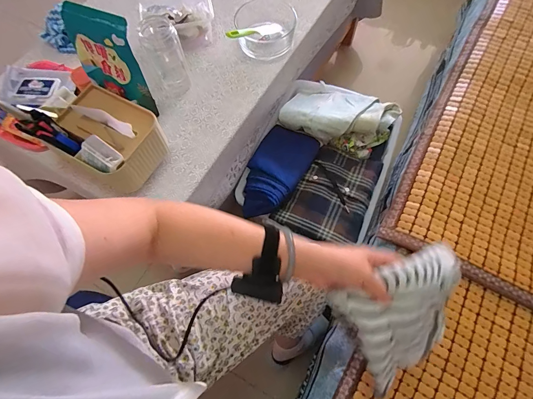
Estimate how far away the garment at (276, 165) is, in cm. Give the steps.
Edge pixels: (300, 132), (245, 217)
True size parallel to the image plane: about 26.5 cm
Size in the image = sqrt((300 - 245)^2 + (217 - 132)^2) = 101 px
Focal length: about 310 px
Distance from the camera = focal length * true size / size in the image = 310 * 26.5 / 101 = 81.3 cm
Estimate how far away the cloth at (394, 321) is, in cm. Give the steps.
Edge pixels: (335, 315), (456, 254)
True size parallel to the image plane: about 18.6 cm
Size in the image = sqrt((456 - 335)^2 + (315 - 254)^2) = 136 px
Distance from the camera = focal length * true size / size in the image = 310 * 18.6 / 136 = 42.4 cm
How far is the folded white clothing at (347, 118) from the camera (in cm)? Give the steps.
Edge pixels: (290, 97), (389, 135)
True size parallel to the image plane: about 29.9 cm
Size in the image = sqrt((389 - 290)^2 + (135 - 97)^2) = 106 px
Distance from the camera = focal length * true size / size in the image = 310 * 29.9 / 106 = 87.4 cm
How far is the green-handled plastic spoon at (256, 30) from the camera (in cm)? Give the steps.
Edge pixels: (226, 36), (282, 27)
True size parallel to the image plane: about 13.4 cm
Size in the image = sqrt((282 - 226)^2 + (36 - 27)^2) = 57 px
Distance from the camera = focal length * true size / size in the image = 310 * 13.4 / 57 = 72.9 cm
